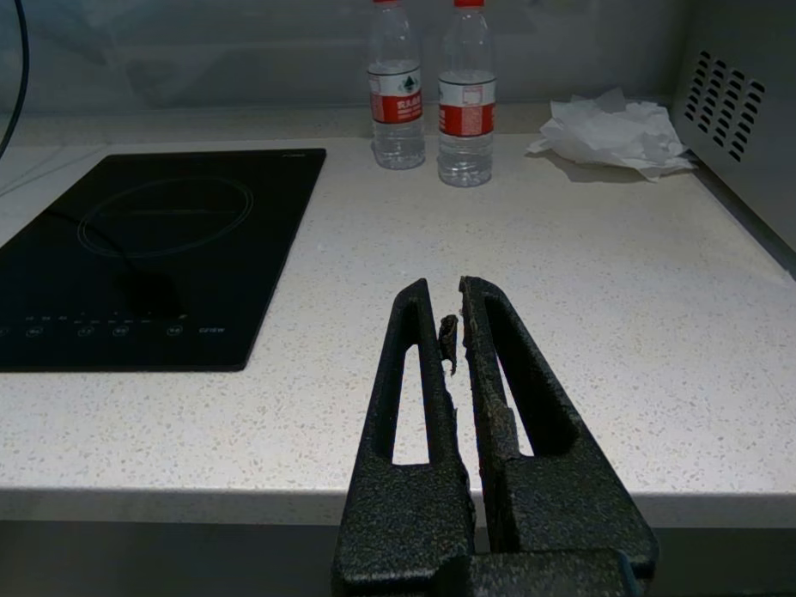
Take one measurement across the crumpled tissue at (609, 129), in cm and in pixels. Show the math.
Actual size ≈ 16.7 cm
Edge pixels: (550, 116), (687, 147)
Size in the image = √((687 - 550)² + (147 - 116)²) = 140 px
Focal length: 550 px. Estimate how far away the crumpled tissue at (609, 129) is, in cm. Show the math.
Distance = focal length · actual size / size in the image = 550 · 16.7 / 140 = 65.6 cm
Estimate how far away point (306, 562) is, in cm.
39.0
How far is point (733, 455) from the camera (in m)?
0.34
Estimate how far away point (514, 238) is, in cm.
54.4
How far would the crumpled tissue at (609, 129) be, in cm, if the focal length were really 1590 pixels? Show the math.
Distance = focal length · actual size / size in the image = 1590 · 16.7 / 140 = 189.7 cm
